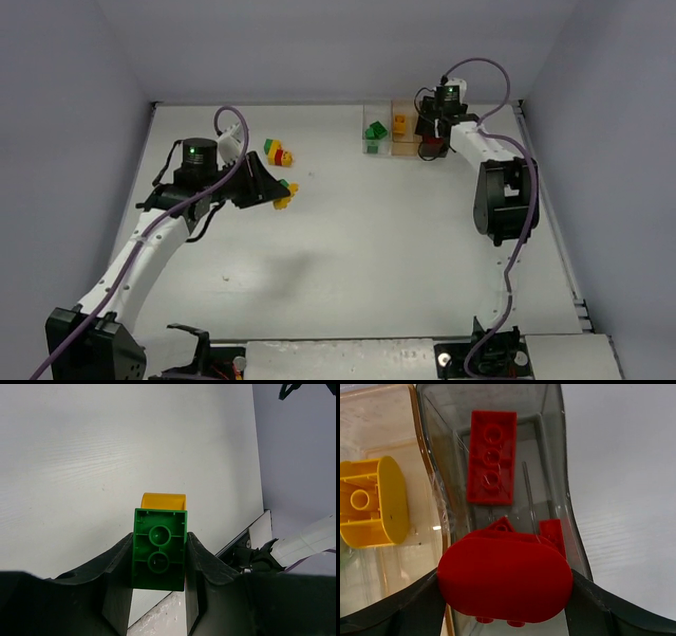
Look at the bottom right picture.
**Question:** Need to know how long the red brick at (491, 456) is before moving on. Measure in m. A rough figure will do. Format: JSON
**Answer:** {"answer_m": 0.06}

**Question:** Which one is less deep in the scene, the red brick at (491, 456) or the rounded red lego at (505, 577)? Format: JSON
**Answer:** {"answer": "rounded red lego"}

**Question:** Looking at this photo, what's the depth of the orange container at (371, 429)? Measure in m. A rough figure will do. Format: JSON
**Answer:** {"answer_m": 0.19}

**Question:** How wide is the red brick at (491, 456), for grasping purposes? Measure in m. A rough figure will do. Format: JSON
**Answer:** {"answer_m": 0.03}

